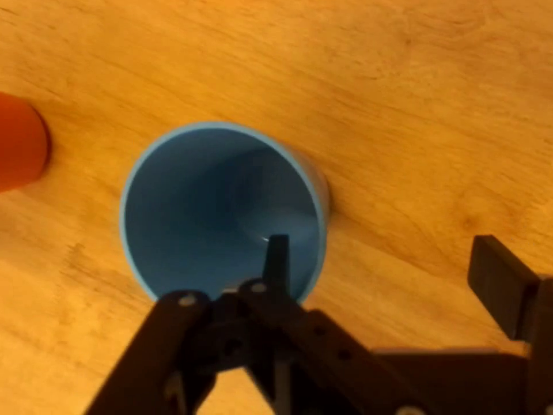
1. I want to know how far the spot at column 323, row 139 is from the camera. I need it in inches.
I'd say 8.7 in.
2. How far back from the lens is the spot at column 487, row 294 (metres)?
That's 0.145 m.
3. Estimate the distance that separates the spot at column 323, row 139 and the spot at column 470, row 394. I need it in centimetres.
I'd say 15.8 cm.
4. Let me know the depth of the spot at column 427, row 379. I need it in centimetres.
Roughly 8.4 cm from the viewpoint.
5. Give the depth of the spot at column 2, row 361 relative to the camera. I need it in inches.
12.2 in.
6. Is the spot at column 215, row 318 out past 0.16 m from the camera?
No.
